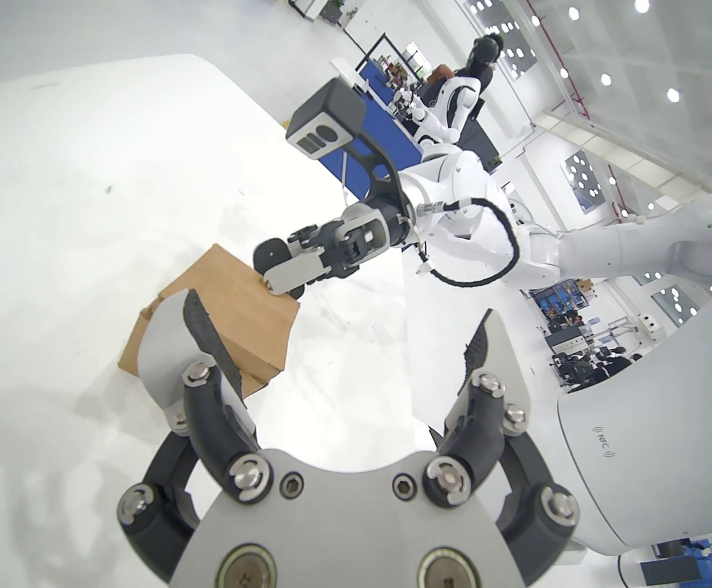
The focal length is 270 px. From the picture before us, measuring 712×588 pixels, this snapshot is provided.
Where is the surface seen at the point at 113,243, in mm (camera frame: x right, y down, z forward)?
(-199, -49, 218)

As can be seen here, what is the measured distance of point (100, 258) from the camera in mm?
206

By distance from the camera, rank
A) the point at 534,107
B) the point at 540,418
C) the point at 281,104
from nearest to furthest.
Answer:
1. the point at 540,418
2. the point at 281,104
3. the point at 534,107

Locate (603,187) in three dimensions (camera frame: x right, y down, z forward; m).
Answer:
(5.901, -2.598, 5.699)

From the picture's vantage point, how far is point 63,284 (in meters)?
0.180

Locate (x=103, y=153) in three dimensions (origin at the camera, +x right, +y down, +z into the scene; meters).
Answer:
(-0.245, -0.149, 0.250)

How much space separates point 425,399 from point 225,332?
6.224ft

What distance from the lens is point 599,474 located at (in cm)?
29.5

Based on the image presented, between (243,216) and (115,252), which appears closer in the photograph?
(115,252)

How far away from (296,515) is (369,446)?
28.4cm

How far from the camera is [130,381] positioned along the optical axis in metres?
0.182

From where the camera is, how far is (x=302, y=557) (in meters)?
0.046

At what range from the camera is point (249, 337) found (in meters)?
0.178

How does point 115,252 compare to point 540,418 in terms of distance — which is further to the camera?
point 540,418

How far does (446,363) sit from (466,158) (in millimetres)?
2251

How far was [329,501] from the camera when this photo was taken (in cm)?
5.6

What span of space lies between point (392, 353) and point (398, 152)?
0.899 meters

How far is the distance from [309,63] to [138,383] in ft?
16.268

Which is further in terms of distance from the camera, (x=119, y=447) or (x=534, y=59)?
(x=534, y=59)

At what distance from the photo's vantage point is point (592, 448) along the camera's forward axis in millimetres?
313

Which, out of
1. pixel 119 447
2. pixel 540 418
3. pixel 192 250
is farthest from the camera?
pixel 540 418

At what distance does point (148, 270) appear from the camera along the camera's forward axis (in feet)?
0.751

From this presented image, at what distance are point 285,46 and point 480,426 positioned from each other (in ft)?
15.921
